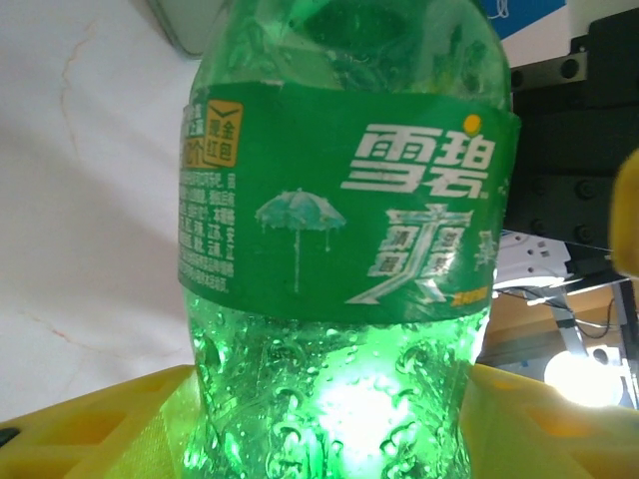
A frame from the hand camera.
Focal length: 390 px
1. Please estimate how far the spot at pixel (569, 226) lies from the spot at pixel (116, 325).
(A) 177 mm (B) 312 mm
(B) 312 mm
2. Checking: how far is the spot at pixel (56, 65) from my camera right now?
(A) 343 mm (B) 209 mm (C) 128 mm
(A) 343 mm
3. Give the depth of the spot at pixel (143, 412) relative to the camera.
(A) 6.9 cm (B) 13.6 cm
(A) 6.9 cm
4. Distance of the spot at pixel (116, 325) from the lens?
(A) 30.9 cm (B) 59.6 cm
(A) 30.9 cm
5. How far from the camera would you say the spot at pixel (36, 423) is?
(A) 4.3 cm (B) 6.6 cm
(B) 6.6 cm
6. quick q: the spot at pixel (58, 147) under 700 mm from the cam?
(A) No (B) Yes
(B) Yes
